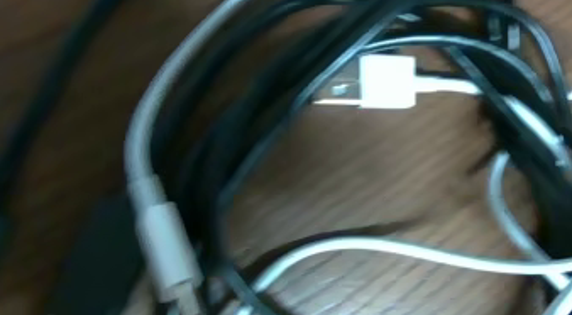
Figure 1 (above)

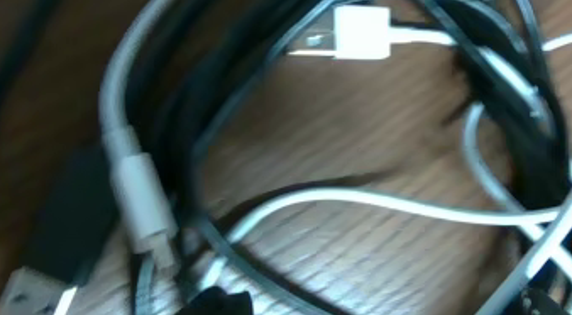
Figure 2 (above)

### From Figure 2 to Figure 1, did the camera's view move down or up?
up

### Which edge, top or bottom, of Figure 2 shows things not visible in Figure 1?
bottom

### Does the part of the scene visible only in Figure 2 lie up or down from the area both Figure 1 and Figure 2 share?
down

